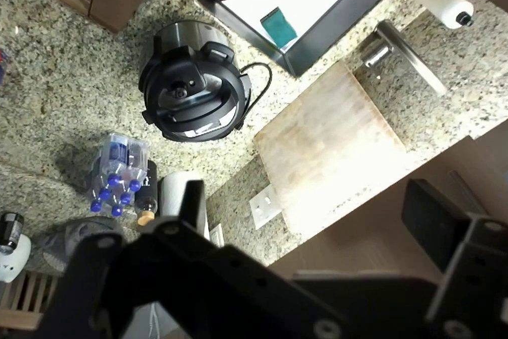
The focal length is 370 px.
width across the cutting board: 14.6 inches.
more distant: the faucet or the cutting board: The cutting board.
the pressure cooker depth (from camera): 30.1 inches.
